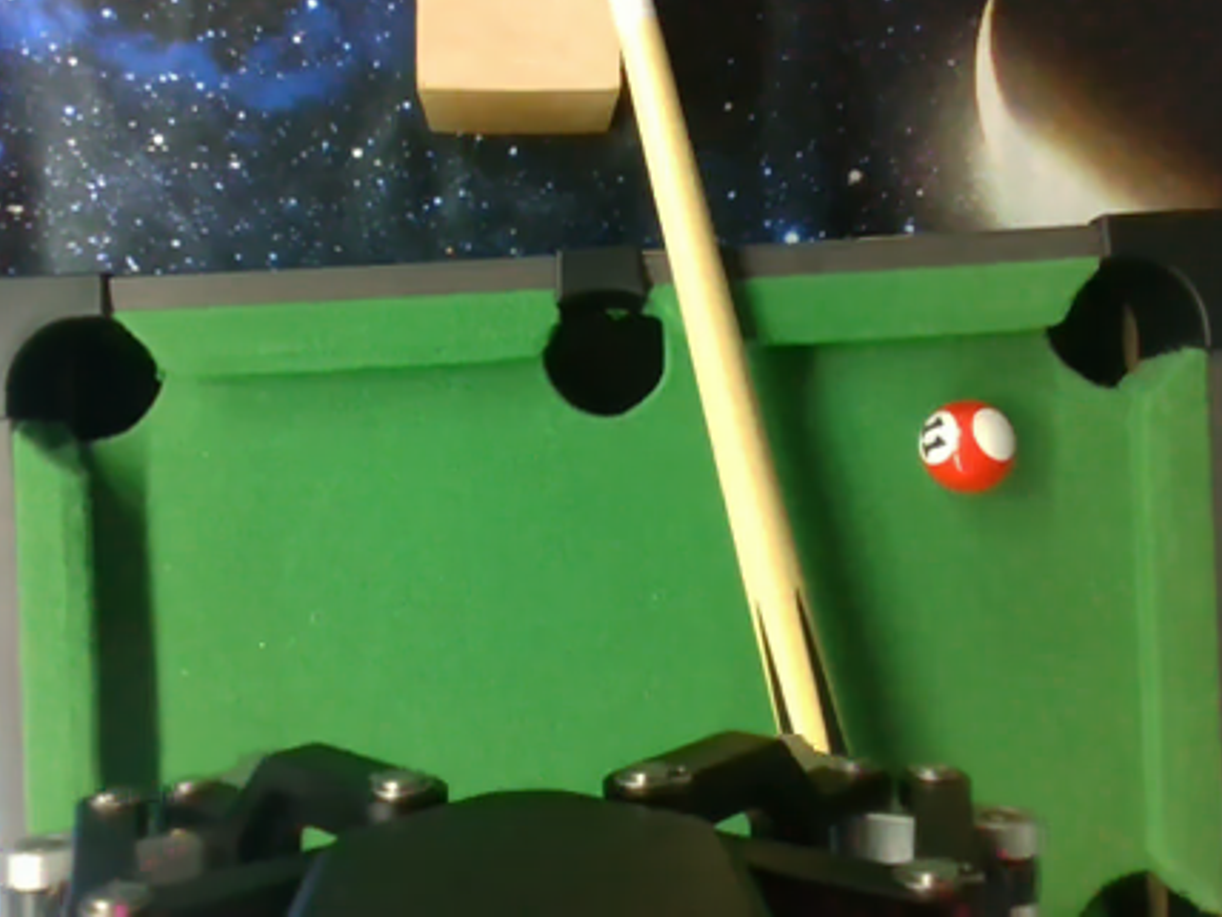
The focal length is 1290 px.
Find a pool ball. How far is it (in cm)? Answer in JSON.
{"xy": [969, 435], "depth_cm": 34.3}
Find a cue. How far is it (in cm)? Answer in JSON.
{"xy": [706, 307], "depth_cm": 33.9}
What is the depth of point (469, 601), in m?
0.365
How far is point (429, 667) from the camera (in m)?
0.365
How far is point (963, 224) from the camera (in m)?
0.421
